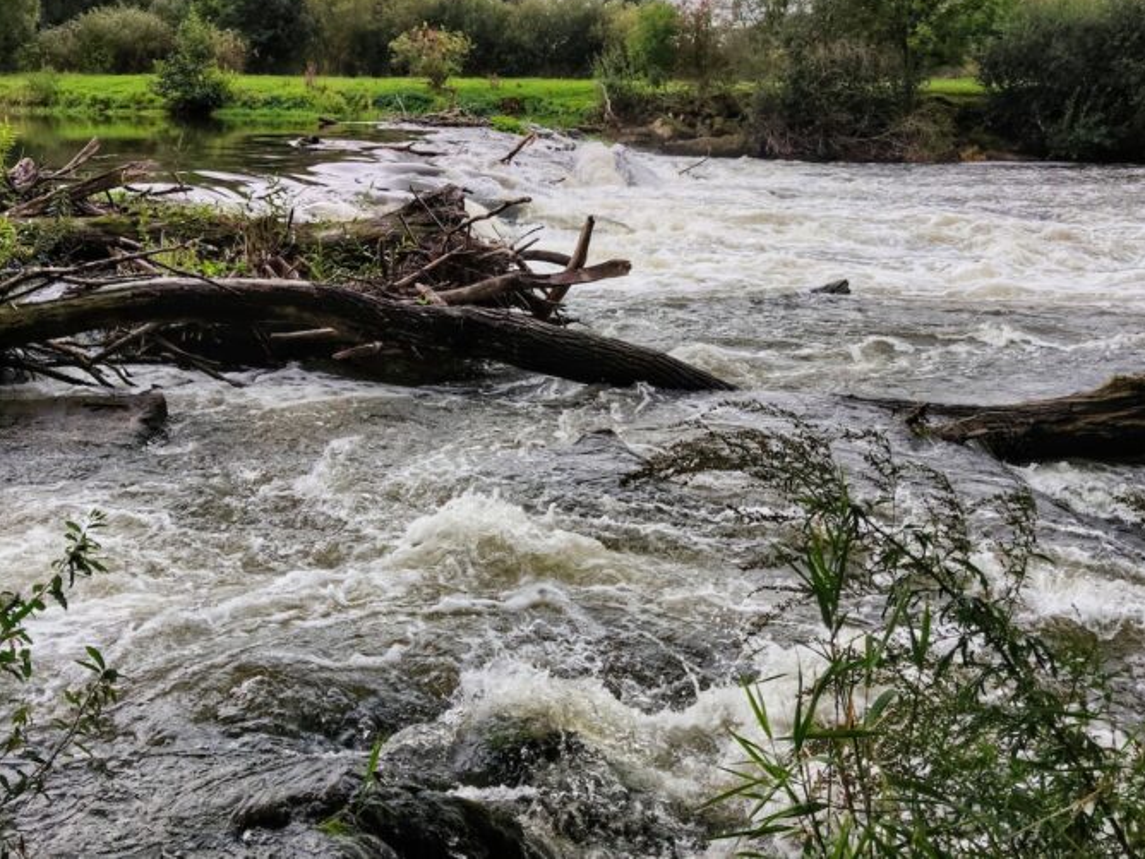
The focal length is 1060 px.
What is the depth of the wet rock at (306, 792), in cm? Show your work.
Opposite edges: (229, 822), (365, 774)
True size: about 42.6 cm
Apparent size = sqrt((365 - 229)^2 + (822 - 774)^2) = 144 px
Depth = focal length * true size / apparent size = 1060 * 42.6 / 144 = 313.6 cm
